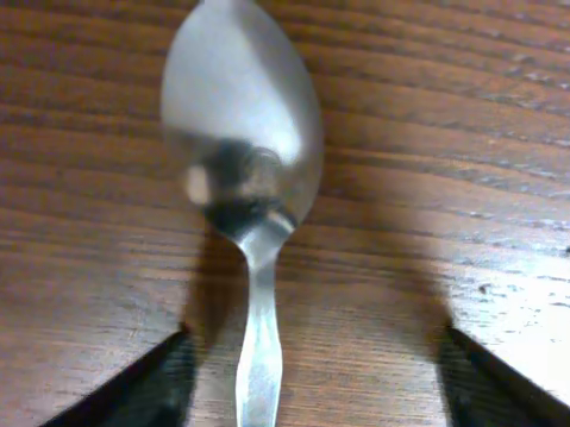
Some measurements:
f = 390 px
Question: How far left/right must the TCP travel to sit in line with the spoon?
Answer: Should be 0.5 inches to the left.

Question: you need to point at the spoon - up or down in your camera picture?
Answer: Up, as the camera sees it.

